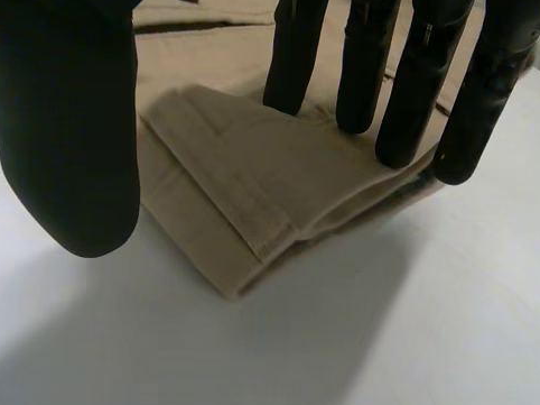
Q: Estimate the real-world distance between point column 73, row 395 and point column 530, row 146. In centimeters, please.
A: Just about 45.1 cm.
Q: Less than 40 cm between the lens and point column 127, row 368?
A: yes
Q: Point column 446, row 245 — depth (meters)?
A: Point column 446, row 245 sits about 0.290 m away.
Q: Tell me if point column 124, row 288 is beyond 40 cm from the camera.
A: no
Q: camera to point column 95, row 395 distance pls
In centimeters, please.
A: About 17.2 cm.
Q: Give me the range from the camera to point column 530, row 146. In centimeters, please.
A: Its depth is about 43.5 cm.
